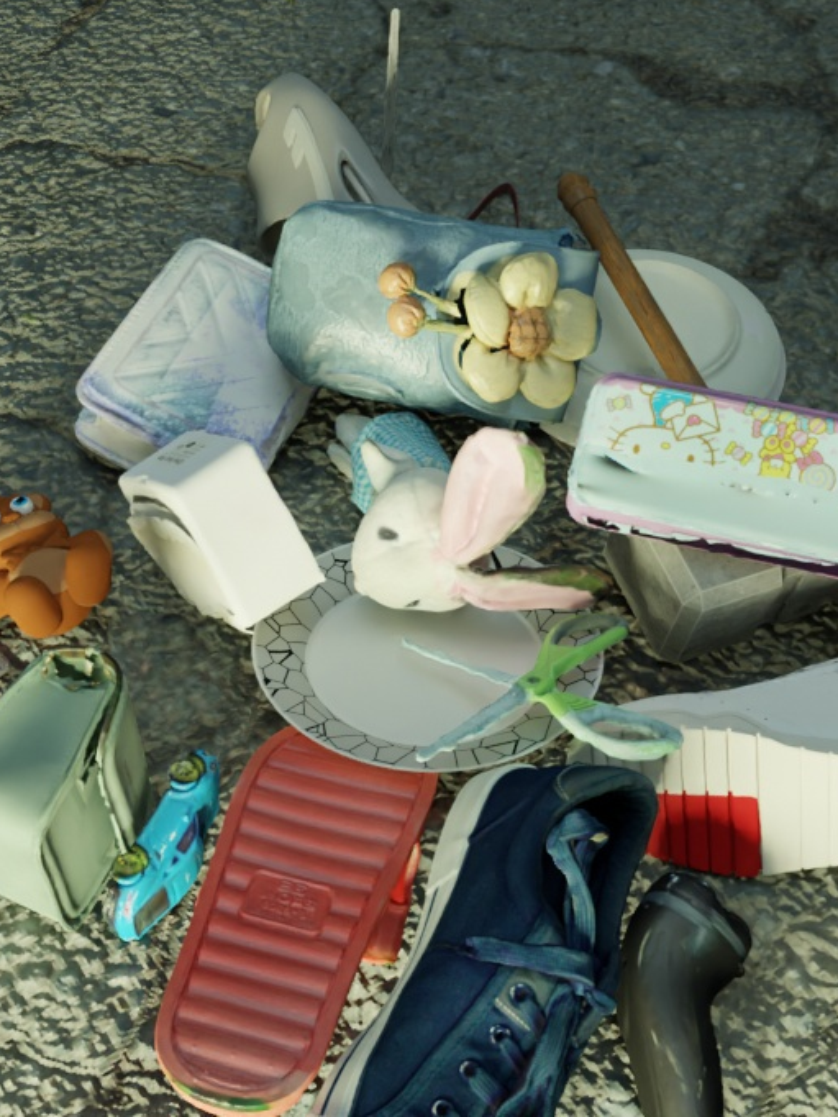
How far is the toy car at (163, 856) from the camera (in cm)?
76.9
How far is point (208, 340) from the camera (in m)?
0.92
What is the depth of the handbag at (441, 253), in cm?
86.7
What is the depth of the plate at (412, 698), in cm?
82.6
